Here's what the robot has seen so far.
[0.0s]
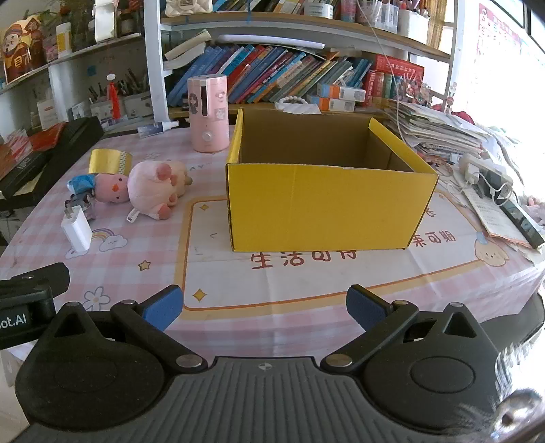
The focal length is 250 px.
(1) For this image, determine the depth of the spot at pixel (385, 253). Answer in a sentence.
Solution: The depth of the spot at pixel (385, 253) is 0.311 meters.
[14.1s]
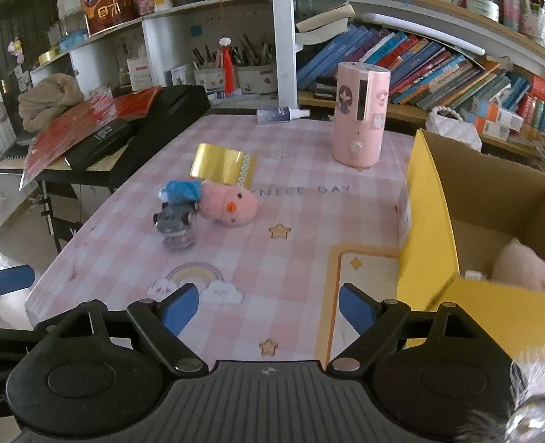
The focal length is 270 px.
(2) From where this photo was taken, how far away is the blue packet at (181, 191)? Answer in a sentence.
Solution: The z-distance from the camera to the blue packet at (181, 191) is 0.288 meters.
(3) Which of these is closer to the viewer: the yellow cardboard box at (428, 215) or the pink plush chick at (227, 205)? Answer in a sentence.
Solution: Looking at the yellow cardboard box at (428, 215) and the pink plush chick at (227, 205), the camera sits closer to the yellow cardboard box.
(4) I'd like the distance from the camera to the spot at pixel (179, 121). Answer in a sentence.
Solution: From the viewpoint of this photo, the spot at pixel (179, 121) is 0.555 meters away.
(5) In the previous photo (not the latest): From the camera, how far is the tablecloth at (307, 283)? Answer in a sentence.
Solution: The distance from the camera to the tablecloth at (307, 283) comes out to 0.276 meters.
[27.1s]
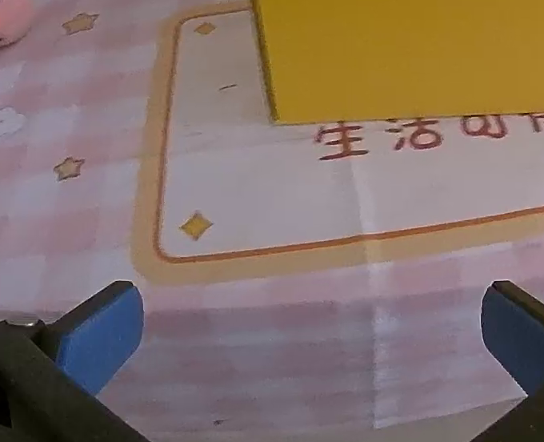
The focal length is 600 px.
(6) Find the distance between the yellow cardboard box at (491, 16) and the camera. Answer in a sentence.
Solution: From where the picture was taken, the yellow cardboard box at (491, 16) is about 0.242 meters away.
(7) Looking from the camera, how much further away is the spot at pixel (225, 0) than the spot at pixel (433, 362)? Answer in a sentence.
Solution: Behind the spot at pixel (433, 362), at a greater camera distance, sits the spot at pixel (225, 0), by 0.138 meters.
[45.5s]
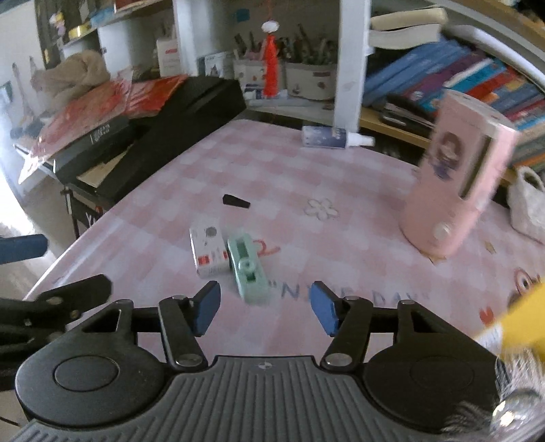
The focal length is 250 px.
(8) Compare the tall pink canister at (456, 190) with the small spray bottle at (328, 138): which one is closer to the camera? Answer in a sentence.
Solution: When the tall pink canister at (456, 190) and the small spray bottle at (328, 138) are compared by distance to the camera, the closer is the tall pink canister.
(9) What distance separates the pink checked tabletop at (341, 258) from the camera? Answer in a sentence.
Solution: In this image, the depth of the pink checked tabletop at (341, 258) is roughly 0.241 meters.
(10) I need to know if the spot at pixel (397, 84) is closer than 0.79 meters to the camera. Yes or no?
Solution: yes
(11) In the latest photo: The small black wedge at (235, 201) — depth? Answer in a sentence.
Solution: The small black wedge at (235, 201) is at a depth of 0.296 meters.
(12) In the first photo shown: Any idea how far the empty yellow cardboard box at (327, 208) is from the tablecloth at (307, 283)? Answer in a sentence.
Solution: In the real scene, the empty yellow cardboard box at (327, 208) and the tablecloth at (307, 283) are separated by 0.085 meters, point to point.
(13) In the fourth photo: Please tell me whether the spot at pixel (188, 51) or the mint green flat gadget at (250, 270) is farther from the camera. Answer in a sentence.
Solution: Checking the spot at pixel (188, 51) against the mint green flat gadget at (250, 270), the farther from the camera turns out to be the spot at pixel (188, 51).
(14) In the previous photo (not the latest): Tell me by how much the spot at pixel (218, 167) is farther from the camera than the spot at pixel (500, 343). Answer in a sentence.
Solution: The front-to-back separation from the spot at pixel (500, 343) back to the spot at pixel (218, 167) is 0.173 meters.
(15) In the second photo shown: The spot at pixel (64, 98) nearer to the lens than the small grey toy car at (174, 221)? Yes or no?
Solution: no
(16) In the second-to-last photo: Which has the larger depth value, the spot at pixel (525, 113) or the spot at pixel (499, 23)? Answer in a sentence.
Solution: In terms of distance to the camera, between the spot at pixel (525, 113) and the spot at pixel (499, 23) the larger belongs to the spot at pixel (525, 113).
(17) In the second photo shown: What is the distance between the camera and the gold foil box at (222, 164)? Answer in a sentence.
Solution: The image puts the gold foil box at (222, 164) at a depth of 0.309 meters.
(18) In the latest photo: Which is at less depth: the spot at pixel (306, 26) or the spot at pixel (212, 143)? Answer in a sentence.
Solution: Checking the spot at pixel (306, 26) against the spot at pixel (212, 143), the one with less depth is the spot at pixel (212, 143).
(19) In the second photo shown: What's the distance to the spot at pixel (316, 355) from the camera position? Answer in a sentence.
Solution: Along the camera's viewing axis, the spot at pixel (316, 355) is 0.209 meters out.
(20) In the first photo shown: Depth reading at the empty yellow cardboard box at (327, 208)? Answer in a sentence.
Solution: Judging by eye, the empty yellow cardboard box at (327, 208) is 0.266 meters from the camera.
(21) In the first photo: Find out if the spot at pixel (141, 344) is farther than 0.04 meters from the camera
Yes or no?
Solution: yes
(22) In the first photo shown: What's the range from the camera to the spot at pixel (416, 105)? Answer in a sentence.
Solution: Seen from the camera, the spot at pixel (416, 105) lies at a depth of 0.580 meters.
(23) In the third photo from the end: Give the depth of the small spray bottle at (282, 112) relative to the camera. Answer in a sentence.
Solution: Relative to the camera, the small spray bottle at (282, 112) sits at a depth of 0.551 meters.
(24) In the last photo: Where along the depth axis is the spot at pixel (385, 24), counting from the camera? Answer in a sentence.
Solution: The camera sees the spot at pixel (385, 24) at a depth of 0.273 meters.
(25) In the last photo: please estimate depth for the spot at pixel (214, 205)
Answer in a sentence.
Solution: The spot at pixel (214, 205) has a depth from the camera of 0.298 meters.
